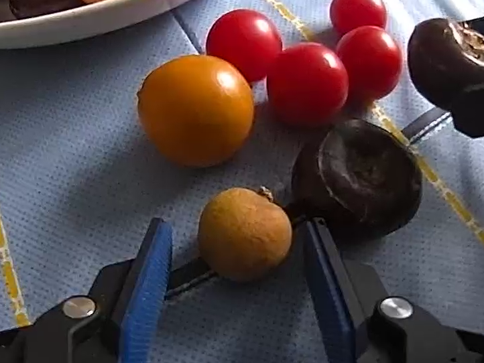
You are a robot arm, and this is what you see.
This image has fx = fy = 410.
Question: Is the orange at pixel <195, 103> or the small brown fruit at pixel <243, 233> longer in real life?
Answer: The orange.

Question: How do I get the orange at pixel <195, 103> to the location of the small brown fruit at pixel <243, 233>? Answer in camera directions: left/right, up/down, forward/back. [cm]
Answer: 1.5 centimetres to the right / 3.7 centimetres down / 1.5 centimetres back.

